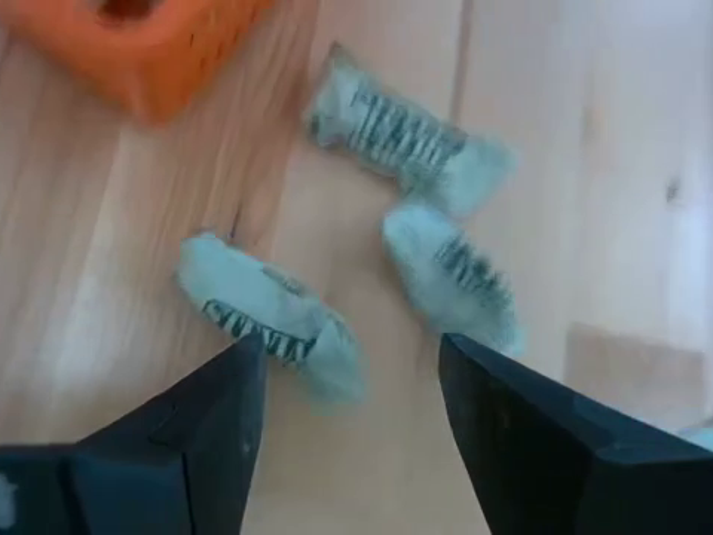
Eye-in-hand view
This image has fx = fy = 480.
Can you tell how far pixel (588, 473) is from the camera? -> roughly 6.1 centimeters
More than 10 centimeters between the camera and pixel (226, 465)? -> no
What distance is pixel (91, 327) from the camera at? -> roughly 10.9 centimeters
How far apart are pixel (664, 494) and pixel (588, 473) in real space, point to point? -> roughly 1.1 centimeters
